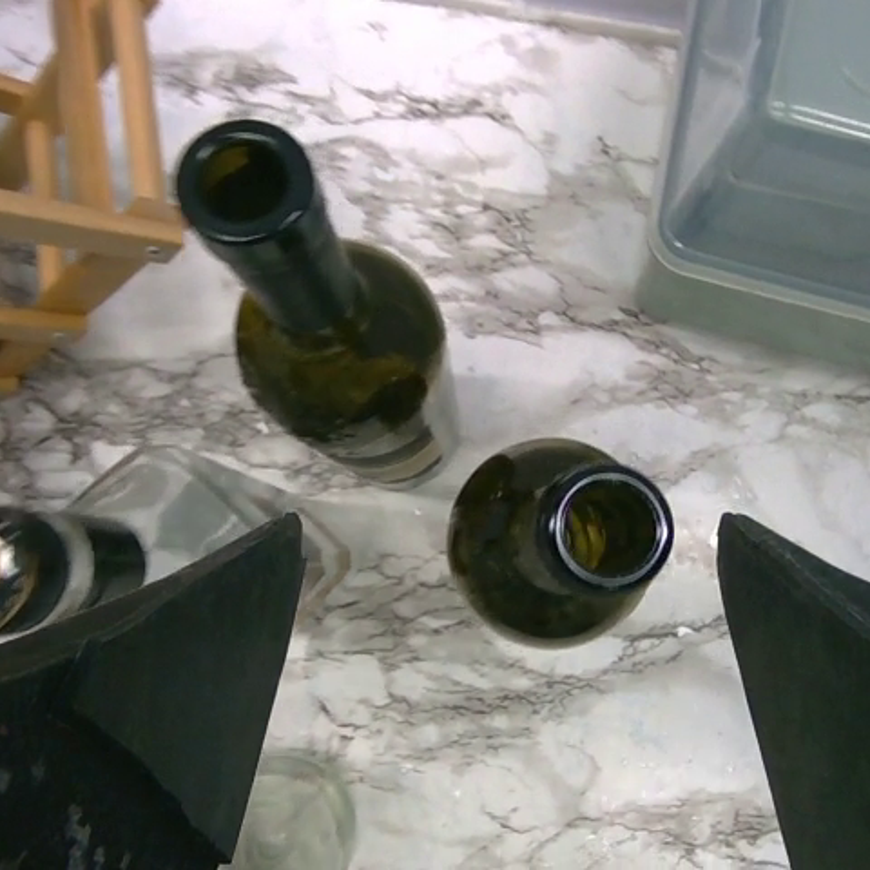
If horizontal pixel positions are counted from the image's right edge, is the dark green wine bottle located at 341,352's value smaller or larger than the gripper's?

larger

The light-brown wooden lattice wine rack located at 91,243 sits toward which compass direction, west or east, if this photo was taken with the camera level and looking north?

west

